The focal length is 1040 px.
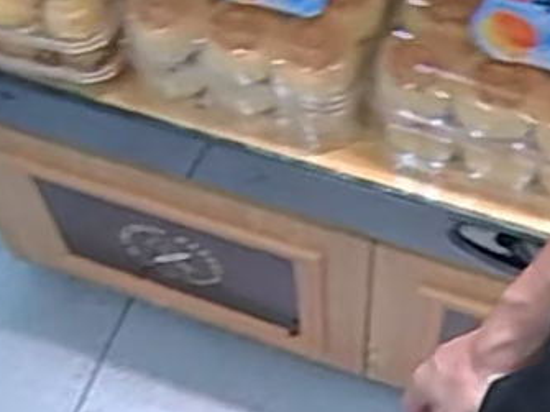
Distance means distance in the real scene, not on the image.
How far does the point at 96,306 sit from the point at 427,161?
24.61 inches

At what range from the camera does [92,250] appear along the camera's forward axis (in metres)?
1.238

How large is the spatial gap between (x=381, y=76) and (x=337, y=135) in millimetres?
72

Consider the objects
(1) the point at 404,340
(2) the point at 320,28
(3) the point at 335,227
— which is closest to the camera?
(2) the point at 320,28

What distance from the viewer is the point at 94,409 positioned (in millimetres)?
1320

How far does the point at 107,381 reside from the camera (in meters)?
1.334

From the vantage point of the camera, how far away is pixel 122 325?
53.49 inches

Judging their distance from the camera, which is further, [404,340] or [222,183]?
[404,340]

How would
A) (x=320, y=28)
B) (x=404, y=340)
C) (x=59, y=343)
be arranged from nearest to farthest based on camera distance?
(x=320, y=28)
(x=404, y=340)
(x=59, y=343)

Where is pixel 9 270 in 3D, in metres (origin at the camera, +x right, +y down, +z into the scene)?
(-0.360, 0.087, 1.399)

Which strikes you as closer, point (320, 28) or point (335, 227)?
point (320, 28)

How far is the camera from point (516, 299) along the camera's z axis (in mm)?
553

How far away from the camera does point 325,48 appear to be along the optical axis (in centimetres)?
83.8

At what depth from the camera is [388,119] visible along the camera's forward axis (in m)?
0.867

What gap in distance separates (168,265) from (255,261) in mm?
132

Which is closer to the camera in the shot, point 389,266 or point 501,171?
point 501,171

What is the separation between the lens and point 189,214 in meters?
1.060

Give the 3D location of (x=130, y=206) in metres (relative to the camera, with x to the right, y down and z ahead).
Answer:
(-0.152, 0.000, 1.087)

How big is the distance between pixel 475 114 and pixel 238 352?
2.050 feet

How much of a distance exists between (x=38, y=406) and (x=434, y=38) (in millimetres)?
745

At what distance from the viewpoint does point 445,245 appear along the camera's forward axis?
3.101ft

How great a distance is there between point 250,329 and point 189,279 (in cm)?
11.5

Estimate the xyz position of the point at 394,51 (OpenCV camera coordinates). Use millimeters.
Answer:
(97, -125, 846)
